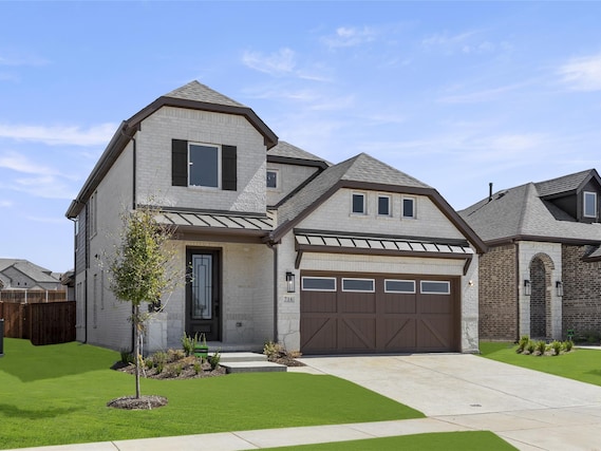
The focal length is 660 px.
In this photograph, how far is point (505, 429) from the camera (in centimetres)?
1143

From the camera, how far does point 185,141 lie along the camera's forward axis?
67.1 ft

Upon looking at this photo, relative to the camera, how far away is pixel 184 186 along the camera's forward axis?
66.8ft

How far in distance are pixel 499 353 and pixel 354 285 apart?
19.4 ft

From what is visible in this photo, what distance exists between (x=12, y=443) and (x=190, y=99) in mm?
13146

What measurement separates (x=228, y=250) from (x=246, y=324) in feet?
7.84

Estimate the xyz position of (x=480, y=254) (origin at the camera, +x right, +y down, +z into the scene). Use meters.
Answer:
(6.29, 1.00, 23.31)

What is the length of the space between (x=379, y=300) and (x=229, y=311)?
4871 mm

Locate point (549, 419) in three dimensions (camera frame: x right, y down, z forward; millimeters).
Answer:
(4696, 3662, 12550)

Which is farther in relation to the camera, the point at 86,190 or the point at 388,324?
the point at 86,190

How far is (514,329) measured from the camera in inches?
1048

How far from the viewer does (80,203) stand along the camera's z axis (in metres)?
30.4

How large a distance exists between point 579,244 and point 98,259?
64.5 ft

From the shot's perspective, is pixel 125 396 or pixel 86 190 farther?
pixel 86 190

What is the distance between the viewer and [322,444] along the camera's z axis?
971 centimetres

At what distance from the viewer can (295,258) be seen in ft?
66.0

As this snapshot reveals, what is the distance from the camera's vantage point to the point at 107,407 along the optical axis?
463 inches

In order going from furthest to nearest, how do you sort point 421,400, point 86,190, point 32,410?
point 86,190 → point 421,400 → point 32,410

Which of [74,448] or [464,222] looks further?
[464,222]

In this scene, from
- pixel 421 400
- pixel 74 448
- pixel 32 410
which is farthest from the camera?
pixel 421 400

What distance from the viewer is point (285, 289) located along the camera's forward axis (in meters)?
19.8

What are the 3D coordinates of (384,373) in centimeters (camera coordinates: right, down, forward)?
(222, 389, 1749)

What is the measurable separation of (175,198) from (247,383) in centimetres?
743
